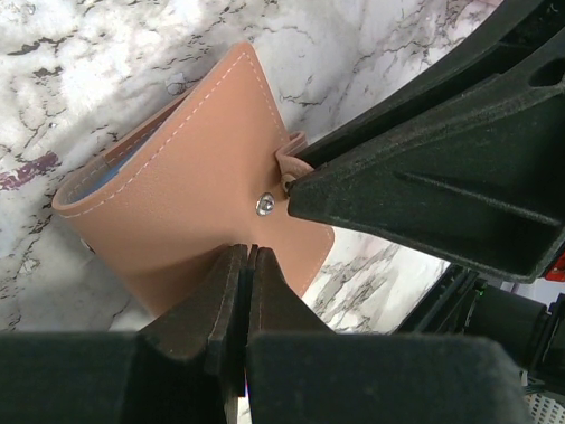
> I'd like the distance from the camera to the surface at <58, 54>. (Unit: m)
Roughly 0.106 m from the viewpoint.
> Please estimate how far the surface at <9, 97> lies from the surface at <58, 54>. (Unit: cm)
Roughly 1.6 cm.
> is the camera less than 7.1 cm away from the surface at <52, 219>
No.
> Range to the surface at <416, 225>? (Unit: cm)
It's 14.4 cm away.
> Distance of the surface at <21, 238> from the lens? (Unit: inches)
About 4.4 in.
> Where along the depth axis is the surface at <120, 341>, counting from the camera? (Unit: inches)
1.3 in or so.
